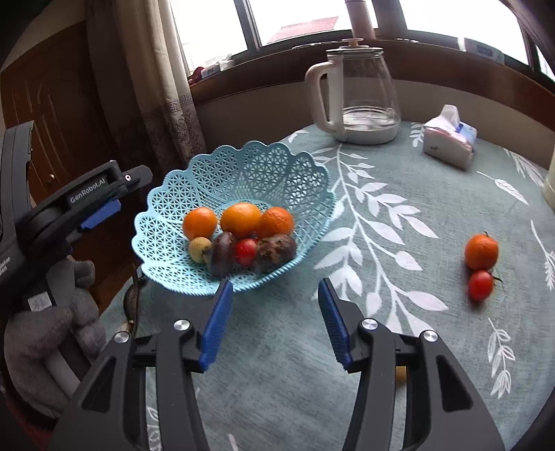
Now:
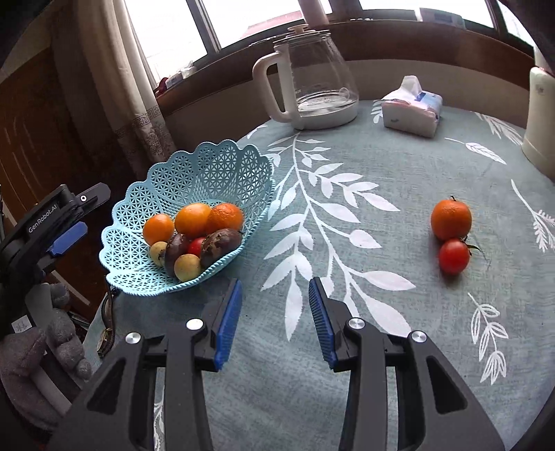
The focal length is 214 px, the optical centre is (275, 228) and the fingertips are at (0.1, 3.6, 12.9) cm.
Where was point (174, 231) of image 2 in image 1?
[217, 227]
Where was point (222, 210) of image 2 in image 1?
[277, 214]
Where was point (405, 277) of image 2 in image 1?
[440, 299]
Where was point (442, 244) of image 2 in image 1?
[472, 274]
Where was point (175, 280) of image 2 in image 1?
[218, 280]
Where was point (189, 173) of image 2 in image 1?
[233, 170]
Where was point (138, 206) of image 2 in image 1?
[175, 195]
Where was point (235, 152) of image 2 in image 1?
[287, 157]
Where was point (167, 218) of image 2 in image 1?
[211, 212]
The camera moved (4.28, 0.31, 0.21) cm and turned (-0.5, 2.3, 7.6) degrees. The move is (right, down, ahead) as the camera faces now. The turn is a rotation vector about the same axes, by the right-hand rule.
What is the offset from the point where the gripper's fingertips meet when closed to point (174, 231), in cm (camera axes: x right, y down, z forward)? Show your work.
Match in image 1: (217, 227)
Lens distortion: too large to triangulate
Depth ≈ 23.0 cm
Right of the camera ≈ -11.9 cm
Down from the camera ≈ 0.3 cm
Offset = (right, down, depth) − fingertips = (-11.9, 0.3, 23.0) − (0.1, 3.6, 12.9) = (-12.0, -3.3, 10.1) cm
Between the fingers? no
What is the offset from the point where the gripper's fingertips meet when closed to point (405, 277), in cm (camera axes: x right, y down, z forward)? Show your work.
Match in image 1: (440, 299)
Lens distortion: too large to triangulate
Depth ≈ 13.8 cm
Right of the camera ≈ 9.8 cm
Down from the camera ≈ 3.7 cm
Offset = (right, down, depth) − fingertips = (9.8, 3.7, 13.8) − (0.1, 3.6, 12.9) = (9.7, 0.1, 0.9) cm
Between the fingers? no
